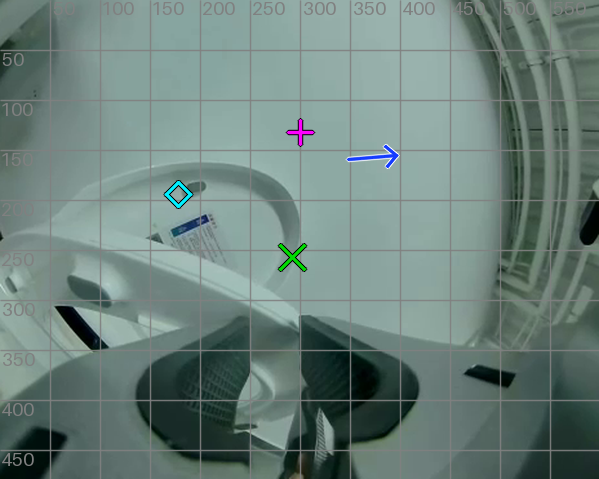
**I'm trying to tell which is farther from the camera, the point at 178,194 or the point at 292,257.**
The point at 292,257.

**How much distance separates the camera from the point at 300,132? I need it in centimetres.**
37.2 centimeters.

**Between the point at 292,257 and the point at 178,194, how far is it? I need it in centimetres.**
28.3 centimeters.

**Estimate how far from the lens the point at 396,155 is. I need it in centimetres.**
48.9 centimeters.

